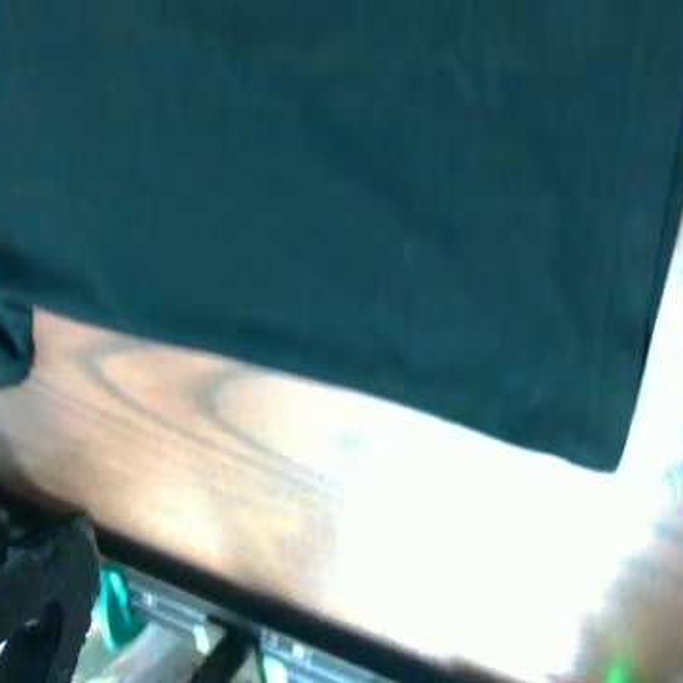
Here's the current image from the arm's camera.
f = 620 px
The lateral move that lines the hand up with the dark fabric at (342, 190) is 0.025 meters left.
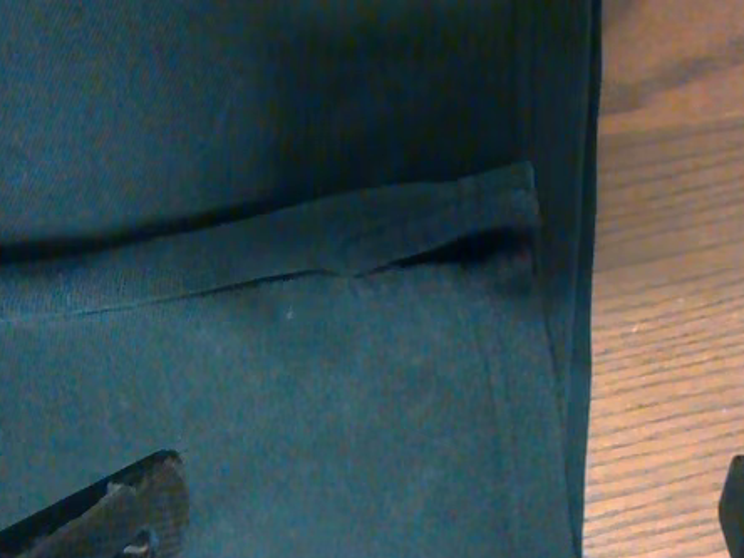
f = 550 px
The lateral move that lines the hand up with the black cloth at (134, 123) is 0.081 meters left.
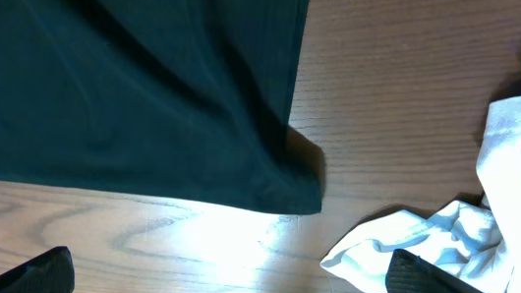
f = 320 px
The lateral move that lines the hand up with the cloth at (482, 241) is 0.181 meters right.
